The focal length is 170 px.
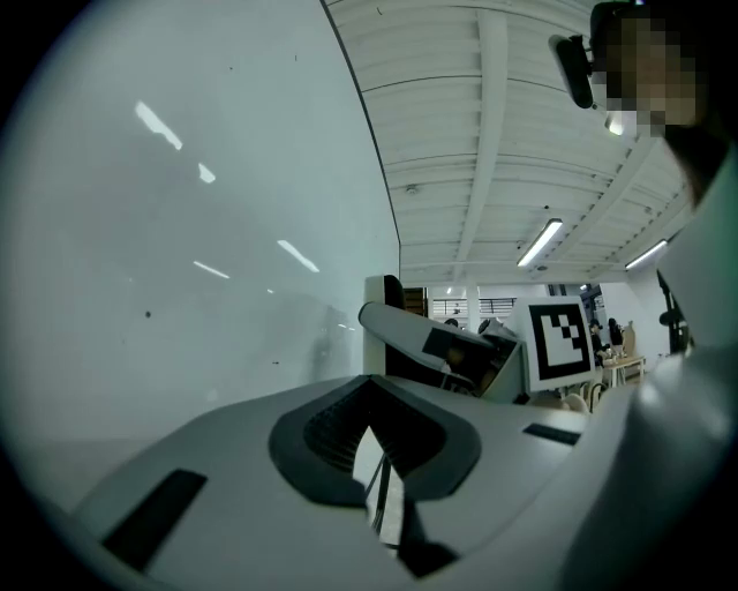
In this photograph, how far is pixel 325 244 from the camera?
0.185m

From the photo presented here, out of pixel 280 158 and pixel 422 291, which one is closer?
pixel 280 158

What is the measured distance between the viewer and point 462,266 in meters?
3.327

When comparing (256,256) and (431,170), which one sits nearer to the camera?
(256,256)

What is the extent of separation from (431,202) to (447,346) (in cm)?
253.9

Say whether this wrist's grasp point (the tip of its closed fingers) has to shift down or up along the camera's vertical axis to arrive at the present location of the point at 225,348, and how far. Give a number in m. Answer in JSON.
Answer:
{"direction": "up", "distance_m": 0.023}

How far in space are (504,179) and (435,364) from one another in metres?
2.528

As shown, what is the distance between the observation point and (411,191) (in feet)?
6.648

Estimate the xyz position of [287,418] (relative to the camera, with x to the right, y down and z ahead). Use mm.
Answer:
(-32, 49, 56)

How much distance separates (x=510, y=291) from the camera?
132.25 inches

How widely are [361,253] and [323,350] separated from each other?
184 millimetres

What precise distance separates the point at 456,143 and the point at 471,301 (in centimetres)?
293.3

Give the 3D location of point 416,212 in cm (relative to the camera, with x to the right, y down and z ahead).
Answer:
(69.1, -118.5, 238.2)

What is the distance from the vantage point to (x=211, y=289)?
71 millimetres

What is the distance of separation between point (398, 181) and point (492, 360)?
2.320 meters

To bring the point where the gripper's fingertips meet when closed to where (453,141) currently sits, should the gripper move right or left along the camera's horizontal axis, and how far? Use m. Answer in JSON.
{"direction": "right", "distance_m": 0.828}

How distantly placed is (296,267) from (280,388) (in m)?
0.098

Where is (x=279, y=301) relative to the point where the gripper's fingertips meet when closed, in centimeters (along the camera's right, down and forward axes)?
(-7.5, -4.7, 1.0)

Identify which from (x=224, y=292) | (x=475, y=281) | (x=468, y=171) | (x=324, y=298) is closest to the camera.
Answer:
(x=224, y=292)

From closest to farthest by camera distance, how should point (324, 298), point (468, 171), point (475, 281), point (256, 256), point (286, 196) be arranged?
point (256, 256) → point (286, 196) → point (324, 298) → point (468, 171) → point (475, 281)

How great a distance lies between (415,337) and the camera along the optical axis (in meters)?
0.124

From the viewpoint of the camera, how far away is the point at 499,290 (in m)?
3.473

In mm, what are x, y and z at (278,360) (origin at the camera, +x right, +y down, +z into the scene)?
(-67, 50, 115)

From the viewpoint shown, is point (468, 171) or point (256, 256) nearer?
point (256, 256)

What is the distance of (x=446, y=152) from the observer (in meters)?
1.449

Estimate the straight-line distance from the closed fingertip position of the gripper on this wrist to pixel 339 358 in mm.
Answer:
117

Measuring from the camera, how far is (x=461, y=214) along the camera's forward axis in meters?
2.231
